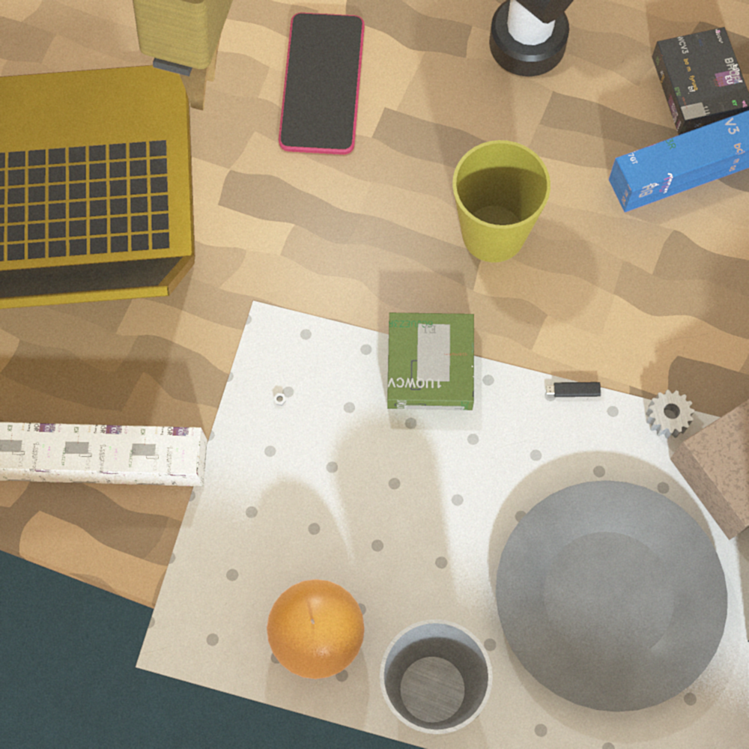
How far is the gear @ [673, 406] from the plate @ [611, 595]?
Around 17.5 cm
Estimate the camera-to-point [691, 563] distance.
Around 112.4 cm
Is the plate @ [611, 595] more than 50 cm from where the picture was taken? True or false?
True
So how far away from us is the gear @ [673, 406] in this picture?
Around 116.6 cm
